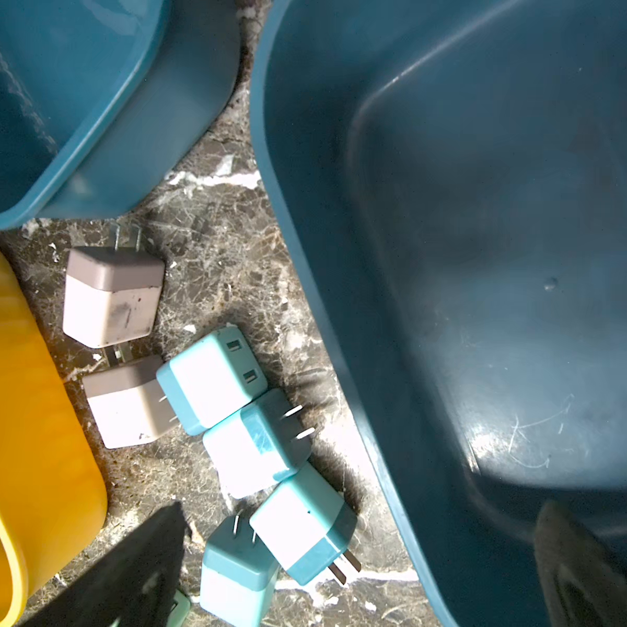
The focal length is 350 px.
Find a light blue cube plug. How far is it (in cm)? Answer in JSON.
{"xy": [211, 380], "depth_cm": 18.5}
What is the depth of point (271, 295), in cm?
19.7
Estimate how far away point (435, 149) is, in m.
0.160
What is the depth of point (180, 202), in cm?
20.5
